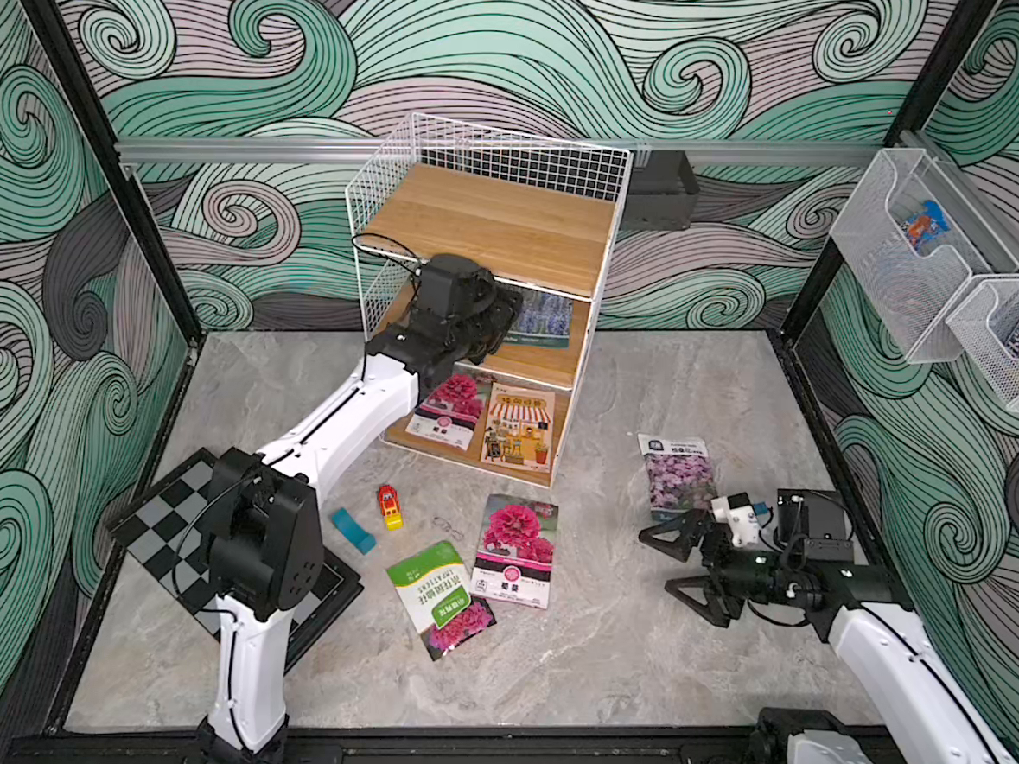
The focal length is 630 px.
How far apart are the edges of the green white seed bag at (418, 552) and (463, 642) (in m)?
0.145
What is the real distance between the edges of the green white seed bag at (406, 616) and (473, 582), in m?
0.105
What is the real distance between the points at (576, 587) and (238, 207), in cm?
82.8
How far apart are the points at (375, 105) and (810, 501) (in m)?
0.790
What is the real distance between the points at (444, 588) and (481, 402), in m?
0.338
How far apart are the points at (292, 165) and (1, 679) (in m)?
0.810
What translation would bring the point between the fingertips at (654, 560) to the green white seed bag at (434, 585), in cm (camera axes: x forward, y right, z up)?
10.1, -28.7, -6.4
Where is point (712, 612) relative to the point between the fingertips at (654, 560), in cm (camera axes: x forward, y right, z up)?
-5.8, 5.1, -4.5
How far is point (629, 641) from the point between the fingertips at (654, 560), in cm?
14.0
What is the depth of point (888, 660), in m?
0.510
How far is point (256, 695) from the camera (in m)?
0.602
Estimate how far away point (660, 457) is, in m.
1.046
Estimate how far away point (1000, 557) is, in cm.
79.8
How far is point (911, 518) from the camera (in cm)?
95.3
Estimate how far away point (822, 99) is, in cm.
93.5
